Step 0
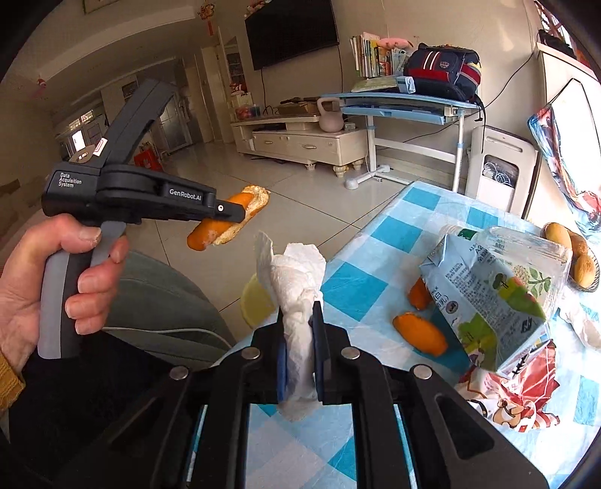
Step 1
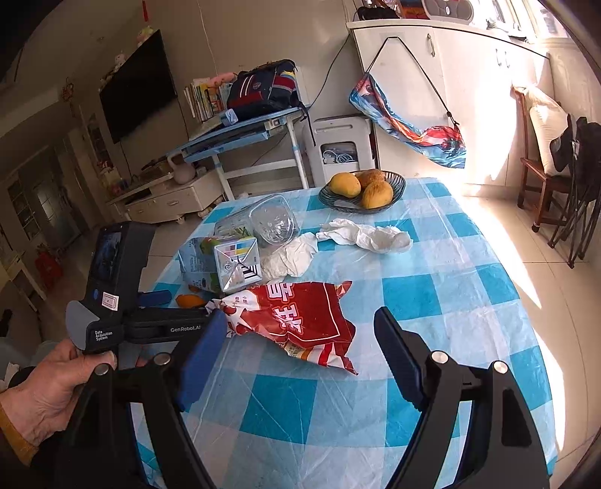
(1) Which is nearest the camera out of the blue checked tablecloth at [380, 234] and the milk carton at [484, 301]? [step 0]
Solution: The milk carton
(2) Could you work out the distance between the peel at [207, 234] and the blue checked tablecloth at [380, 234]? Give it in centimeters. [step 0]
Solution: 20.8 cm
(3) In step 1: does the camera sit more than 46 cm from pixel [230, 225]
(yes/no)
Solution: No
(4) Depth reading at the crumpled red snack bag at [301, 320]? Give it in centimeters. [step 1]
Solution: 17.8 cm
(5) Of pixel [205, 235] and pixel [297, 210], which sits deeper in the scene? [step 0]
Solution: Pixel [297, 210]
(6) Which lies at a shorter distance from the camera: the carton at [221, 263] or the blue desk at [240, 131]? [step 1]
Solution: The carton
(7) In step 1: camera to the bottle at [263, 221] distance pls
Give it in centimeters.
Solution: 23.3 cm
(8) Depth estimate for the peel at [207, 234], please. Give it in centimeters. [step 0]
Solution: 19.5 cm
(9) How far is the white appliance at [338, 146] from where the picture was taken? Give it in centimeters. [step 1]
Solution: 115.1 cm
